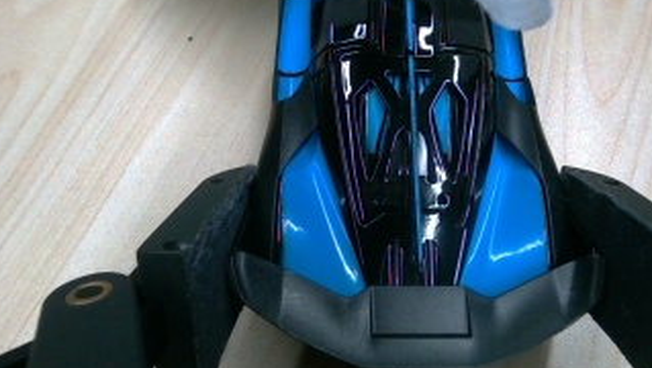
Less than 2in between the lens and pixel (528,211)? No.
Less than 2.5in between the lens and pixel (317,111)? No.
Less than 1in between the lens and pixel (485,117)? No.
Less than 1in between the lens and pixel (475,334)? No.
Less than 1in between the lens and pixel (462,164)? No.
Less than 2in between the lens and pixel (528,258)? No.
